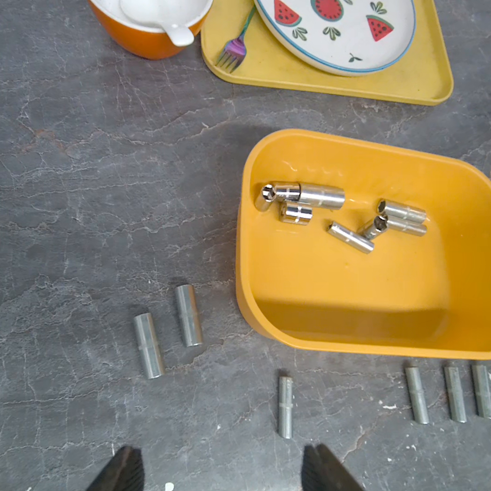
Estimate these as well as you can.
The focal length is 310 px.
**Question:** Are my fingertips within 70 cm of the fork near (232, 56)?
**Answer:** Yep

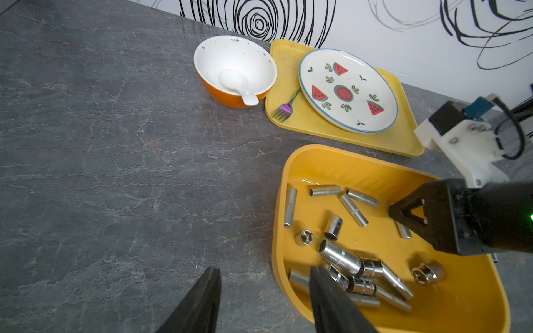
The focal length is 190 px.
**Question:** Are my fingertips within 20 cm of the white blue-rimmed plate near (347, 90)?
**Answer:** Nope

